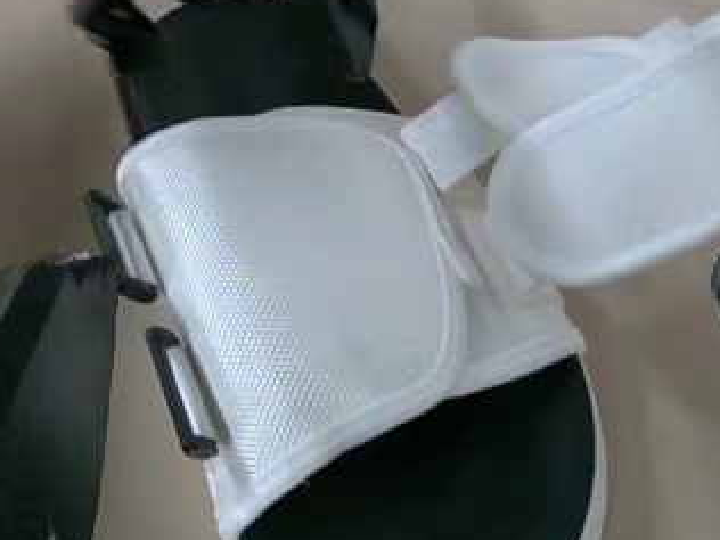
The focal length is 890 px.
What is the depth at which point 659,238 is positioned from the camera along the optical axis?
182 mm

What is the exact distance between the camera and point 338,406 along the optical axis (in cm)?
18.3

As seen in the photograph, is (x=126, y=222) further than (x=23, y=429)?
Yes

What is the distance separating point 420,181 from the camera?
219 millimetres

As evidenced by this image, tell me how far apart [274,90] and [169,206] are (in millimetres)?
63

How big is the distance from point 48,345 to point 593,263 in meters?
0.135

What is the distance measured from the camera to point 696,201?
180 mm

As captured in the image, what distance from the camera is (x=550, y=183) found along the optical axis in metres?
0.197

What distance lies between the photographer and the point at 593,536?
0.625ft

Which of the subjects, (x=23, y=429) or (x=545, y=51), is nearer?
(x=23, y=429)

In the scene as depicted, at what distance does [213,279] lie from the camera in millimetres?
201

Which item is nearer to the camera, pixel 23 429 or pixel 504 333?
pixel 23 429

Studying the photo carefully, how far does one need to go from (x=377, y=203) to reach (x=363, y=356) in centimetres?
4.3

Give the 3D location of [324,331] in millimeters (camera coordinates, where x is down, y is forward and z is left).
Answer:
(13, 193, 8)

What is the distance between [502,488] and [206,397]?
0.067m

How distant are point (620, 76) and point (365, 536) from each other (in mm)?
115

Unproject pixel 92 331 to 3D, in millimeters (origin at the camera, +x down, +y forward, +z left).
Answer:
(6, 91, 28)

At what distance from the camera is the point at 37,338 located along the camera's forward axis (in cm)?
7.4

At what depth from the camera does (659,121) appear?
18.8 cm

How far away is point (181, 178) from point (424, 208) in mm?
60

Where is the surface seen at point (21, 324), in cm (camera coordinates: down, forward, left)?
(0.5, 7.3, 2.8)
